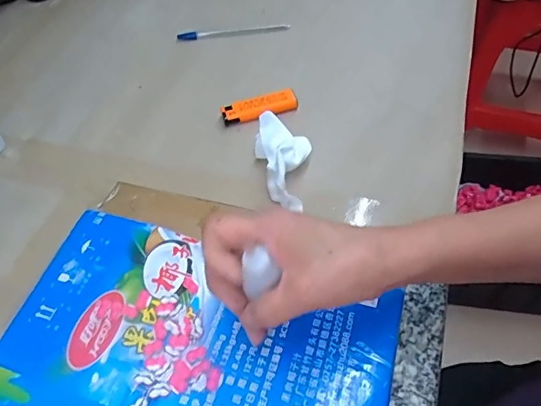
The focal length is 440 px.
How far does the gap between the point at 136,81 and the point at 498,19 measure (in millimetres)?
951

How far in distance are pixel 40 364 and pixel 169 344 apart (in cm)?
9.8

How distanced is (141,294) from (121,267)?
0.113 ft

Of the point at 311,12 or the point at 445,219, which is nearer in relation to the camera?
the point at 445,219

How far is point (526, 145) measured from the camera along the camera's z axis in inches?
50.05

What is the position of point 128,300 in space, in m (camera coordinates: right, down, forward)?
(-0.113, 0.078, 0.350)

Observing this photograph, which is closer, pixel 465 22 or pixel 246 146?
pixel 246 146

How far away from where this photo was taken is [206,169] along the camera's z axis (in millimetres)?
428

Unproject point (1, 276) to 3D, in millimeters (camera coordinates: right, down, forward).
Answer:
(-232, 64, 379)

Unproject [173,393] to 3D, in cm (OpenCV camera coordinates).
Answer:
(-6.8, 13.3, 30.7)

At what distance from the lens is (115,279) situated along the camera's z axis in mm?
364

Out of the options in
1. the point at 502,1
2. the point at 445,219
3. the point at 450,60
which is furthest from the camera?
the point at 502,1

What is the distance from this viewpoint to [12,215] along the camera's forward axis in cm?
42.0

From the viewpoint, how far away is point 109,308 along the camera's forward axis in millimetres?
347

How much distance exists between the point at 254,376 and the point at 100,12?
0.538 meters

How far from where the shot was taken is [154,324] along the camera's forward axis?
340 millimetres

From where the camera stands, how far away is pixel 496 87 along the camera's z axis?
1460 mm

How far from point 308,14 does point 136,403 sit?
19.27 inches

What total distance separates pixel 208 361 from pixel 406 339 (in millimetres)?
148

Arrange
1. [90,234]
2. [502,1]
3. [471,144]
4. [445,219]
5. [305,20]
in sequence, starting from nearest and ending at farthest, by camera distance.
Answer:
1. [445,219]
2. [90,234]
3. [305,20]
4. [502,1]
5. [471,144]

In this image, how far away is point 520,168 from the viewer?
111.8 centimetres

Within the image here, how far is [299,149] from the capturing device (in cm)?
40.8

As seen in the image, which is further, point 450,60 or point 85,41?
point 85,41
